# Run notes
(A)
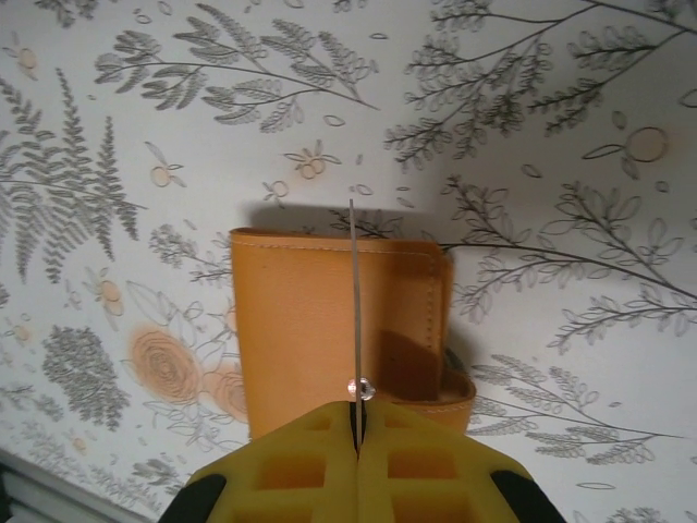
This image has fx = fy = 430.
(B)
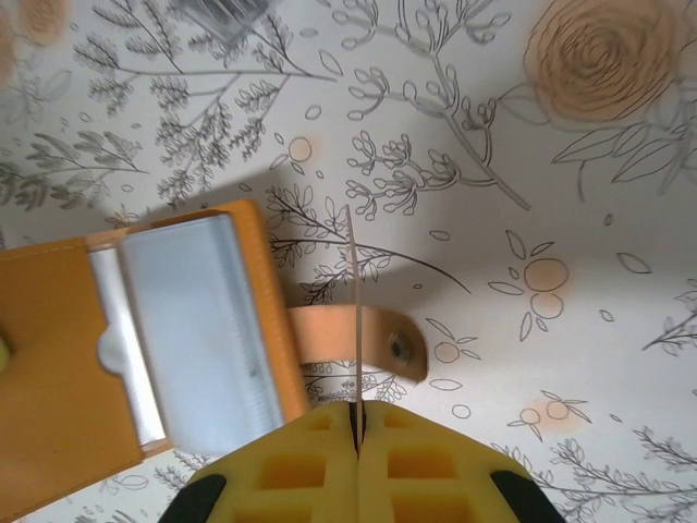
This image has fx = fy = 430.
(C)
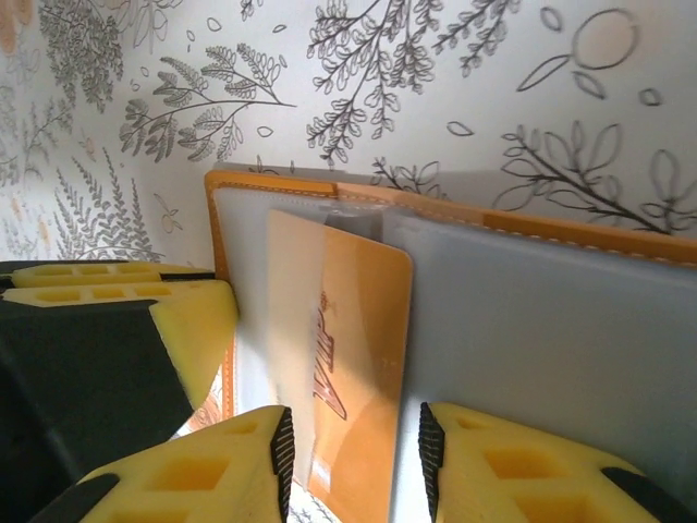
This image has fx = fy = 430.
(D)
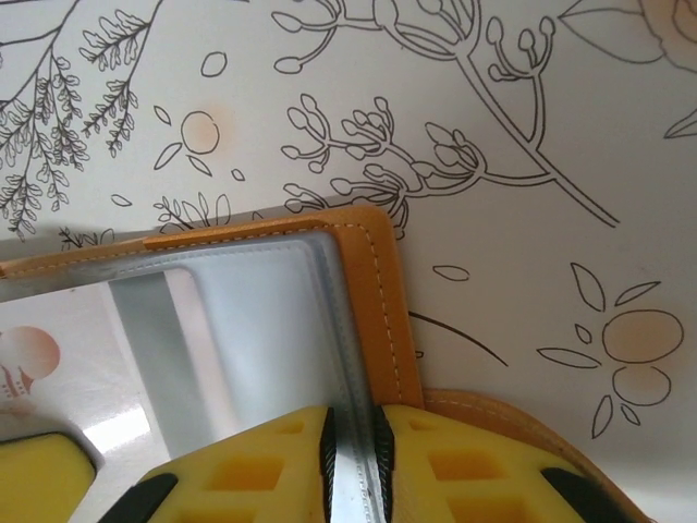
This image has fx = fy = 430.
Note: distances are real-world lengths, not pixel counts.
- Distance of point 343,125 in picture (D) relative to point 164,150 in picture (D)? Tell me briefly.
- Approximately 4.1cm.
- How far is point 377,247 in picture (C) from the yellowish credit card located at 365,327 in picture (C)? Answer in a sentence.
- I get 1.8cm.
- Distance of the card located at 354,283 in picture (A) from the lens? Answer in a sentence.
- I'd say 12.7cm.
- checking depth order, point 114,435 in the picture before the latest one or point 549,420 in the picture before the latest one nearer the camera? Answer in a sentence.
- Point 549,420 in the picture before the latest one is closest.
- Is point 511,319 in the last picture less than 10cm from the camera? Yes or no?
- yes
